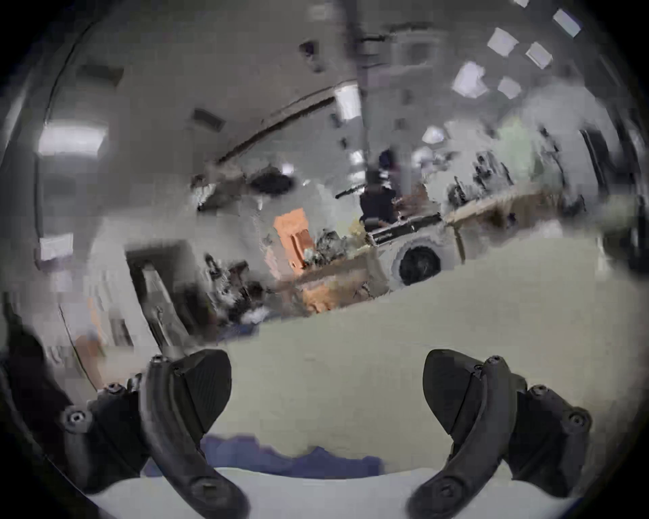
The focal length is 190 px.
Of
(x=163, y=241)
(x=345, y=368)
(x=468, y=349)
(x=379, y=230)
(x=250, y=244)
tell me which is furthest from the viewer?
(x=250, y=244)

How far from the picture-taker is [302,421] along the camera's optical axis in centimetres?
31.0

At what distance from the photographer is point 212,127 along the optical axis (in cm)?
398.6

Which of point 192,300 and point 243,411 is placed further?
point 192,300

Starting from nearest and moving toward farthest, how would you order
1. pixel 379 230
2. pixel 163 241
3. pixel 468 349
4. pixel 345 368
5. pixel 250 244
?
pixel 468 349
pixel 345 368
pixel 379 230
pixel 163 241
pixel 250 244

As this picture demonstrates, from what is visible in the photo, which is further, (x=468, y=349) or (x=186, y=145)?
(x=186, y=145)

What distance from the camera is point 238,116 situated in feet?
13.164

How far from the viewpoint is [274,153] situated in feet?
24.170

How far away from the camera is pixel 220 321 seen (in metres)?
3.420

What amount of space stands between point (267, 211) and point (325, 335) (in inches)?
264.33

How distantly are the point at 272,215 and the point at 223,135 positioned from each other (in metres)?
3.291

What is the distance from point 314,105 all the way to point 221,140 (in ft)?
10.862

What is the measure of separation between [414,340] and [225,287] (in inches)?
153.39

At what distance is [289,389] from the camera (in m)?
0.431

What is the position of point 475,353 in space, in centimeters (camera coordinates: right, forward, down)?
(34.4, 31.7, 21.5)

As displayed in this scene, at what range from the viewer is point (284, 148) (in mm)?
7251

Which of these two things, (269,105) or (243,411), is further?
(269,105)

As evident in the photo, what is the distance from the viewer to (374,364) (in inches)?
17.43

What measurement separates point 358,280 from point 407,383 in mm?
1472

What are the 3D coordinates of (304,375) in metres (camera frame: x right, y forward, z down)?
(-0.056, 0.478, 0.327)

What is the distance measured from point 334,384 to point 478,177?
16.829ft

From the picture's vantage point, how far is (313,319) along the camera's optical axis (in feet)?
3.008

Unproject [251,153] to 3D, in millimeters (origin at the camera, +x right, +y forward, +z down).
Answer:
(-2966, 6701, -4309)
